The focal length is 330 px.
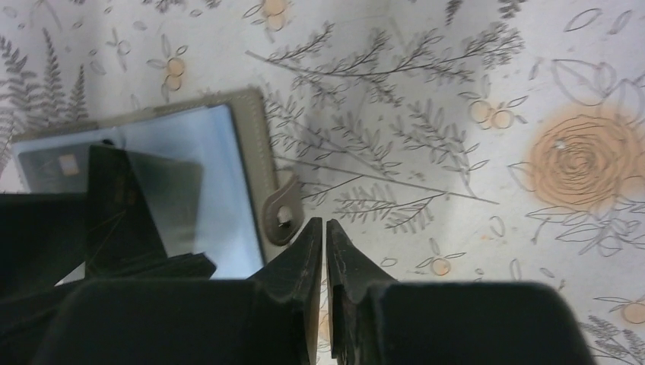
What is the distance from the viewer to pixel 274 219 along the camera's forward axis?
0.165 m

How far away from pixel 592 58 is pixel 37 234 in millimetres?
256

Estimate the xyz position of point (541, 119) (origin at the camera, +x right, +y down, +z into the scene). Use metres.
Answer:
(0.093, -0.029, 0.140)

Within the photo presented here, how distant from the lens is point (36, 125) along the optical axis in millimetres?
195

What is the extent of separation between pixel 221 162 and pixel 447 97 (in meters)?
0.112

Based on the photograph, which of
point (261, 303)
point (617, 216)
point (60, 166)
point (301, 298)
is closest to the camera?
point (261, 303)

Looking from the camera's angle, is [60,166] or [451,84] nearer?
[451,84]

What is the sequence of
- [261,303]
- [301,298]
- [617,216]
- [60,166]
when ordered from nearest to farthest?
[261,303] → [301,298] → [617,216] → [60,166]

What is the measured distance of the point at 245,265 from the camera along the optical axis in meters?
0.178

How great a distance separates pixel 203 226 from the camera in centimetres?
17.5

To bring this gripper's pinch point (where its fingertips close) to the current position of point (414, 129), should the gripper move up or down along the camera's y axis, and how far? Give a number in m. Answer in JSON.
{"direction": "up", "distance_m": 0.044}

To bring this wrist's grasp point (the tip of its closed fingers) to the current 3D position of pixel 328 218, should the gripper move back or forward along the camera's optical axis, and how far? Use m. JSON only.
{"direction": "forward", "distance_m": 0.021}

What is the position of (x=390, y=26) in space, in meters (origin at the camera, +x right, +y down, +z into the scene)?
(0.028, -0.070, 0.143)

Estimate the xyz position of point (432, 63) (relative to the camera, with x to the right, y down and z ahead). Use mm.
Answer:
(47, -54, 143)

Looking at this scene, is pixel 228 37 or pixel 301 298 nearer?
pixel 301 298

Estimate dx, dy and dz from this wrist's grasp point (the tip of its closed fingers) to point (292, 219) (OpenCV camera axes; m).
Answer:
(-0.016, -0.001, 0.022)

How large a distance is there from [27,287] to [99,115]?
3.71 inches

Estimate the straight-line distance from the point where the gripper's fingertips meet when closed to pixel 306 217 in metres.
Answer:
0.026

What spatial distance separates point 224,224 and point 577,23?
181mm

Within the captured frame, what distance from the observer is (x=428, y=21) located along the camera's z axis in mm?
140

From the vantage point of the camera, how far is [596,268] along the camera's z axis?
14.9 cm

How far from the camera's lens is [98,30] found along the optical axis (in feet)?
0.564

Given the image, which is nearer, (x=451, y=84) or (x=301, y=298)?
(x=301, y=298)

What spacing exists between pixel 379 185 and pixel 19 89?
0.708 feet

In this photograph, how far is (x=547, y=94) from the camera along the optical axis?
0.137 metres

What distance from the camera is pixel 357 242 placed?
17.0 cm

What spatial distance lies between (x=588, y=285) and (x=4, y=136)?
13.19 inches
